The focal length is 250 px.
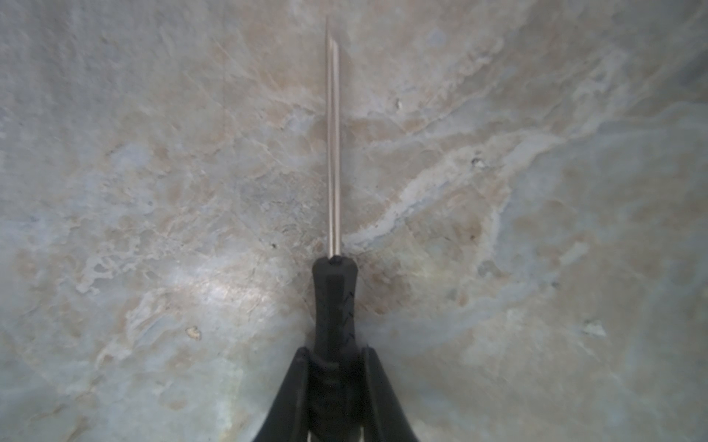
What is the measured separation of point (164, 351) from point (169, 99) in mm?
88

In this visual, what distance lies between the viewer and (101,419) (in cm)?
10.3

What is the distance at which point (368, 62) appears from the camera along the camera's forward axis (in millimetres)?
80

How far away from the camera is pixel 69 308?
96mm

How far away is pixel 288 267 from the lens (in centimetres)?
9.1

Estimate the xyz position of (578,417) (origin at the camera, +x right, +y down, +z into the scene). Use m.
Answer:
(0.091, 0.071, 0.096)

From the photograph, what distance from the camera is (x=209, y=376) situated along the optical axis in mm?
98

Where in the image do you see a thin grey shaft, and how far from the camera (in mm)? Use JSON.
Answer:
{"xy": [332, 153], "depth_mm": 82}

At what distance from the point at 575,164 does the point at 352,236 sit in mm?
78

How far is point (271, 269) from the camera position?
0.299ft

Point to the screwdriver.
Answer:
(333, 302)

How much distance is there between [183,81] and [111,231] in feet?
0.188

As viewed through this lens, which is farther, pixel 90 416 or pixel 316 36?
pixel 90 416

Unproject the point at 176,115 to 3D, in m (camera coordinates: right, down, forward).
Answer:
(-0.057, -0.033, 0.084)

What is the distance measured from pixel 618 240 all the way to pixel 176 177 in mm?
155

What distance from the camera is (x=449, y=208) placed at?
0.281 ft

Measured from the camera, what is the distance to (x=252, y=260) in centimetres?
9.1
